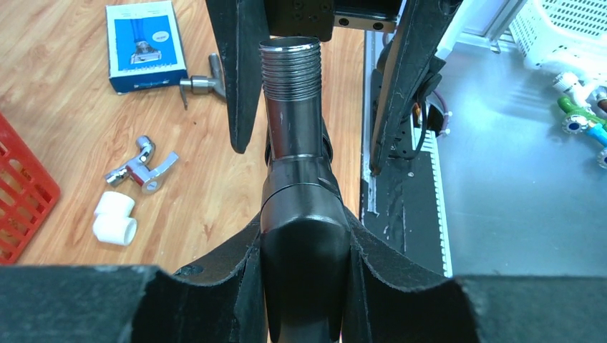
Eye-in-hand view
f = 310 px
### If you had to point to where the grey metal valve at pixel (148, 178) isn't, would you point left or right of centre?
Right.

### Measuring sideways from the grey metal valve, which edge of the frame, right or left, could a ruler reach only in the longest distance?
Right.

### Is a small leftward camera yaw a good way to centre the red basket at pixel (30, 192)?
Yes.

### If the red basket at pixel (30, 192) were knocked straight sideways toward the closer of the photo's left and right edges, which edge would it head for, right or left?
Left.

